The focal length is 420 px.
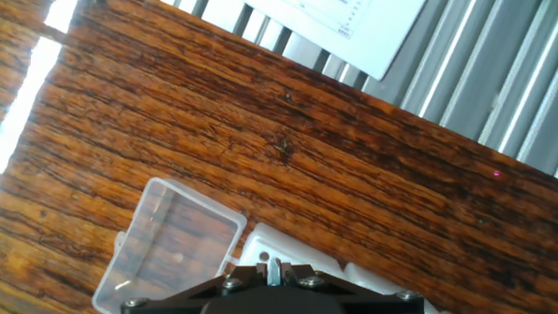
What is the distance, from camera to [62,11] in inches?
14.93

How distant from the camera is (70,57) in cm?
38.1

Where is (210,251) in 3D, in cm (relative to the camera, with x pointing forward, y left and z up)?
(38.5, 6.3, -8.6)

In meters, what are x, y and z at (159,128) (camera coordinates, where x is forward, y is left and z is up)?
(0.384, 0.108, 0.025)

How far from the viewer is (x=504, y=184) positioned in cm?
38.5

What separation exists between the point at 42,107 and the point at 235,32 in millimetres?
186

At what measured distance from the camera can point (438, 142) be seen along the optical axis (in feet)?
1.26

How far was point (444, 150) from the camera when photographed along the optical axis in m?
0.38

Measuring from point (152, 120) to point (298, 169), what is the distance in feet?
0.46

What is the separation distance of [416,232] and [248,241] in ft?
0.52

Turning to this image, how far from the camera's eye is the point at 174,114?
384 mm

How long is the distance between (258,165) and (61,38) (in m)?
0.21

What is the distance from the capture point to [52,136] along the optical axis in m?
0.39

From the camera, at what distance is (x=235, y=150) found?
0.39m

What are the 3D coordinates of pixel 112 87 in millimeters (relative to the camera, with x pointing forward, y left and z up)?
(383, 150, 62)

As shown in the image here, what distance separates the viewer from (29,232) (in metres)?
0.39

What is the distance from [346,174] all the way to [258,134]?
88 millimetres

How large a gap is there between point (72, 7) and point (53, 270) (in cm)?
23.7
